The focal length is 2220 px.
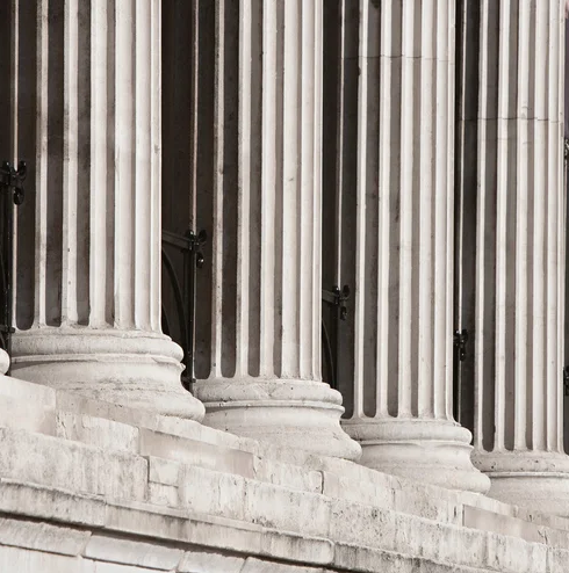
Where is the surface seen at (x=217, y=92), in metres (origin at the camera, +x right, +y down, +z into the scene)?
(-0.87, -2.53, 28.86)

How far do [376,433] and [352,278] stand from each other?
246 centimetres

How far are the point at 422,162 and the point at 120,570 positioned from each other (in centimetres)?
1453

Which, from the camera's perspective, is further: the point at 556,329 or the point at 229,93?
the point at 556,329

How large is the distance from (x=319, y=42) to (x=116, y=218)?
6.74m

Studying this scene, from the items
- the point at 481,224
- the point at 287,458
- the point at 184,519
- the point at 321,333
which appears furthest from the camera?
the point at 481,224

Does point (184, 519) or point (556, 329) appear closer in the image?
point (184, 519)

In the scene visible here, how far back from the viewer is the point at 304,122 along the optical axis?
1156 inches

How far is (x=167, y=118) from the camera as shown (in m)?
29.8

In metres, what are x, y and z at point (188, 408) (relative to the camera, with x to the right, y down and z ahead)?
(-1.04, 1.34, 24.24)

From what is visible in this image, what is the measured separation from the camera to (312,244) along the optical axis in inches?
1162

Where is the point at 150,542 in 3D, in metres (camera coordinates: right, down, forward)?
(-1.26, 2.41, 20.96)

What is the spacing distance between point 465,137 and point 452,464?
839cm

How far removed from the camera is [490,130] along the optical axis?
39.9 metres

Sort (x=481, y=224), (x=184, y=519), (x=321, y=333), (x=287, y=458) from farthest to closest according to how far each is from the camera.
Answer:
(x=481, y=224)
(x=321, y=333)
(x=287, y=458)
(x=184, y=519)

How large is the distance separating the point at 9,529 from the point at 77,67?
7.33 meters

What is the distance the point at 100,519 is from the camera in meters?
19.4

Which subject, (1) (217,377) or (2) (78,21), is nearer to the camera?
(2) (78,21)

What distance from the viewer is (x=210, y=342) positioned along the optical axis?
28.6m

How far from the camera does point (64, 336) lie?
77.4 ft

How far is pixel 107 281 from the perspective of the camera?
24.1m

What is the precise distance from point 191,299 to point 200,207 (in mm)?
1265

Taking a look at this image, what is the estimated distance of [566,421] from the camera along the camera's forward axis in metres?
46.9
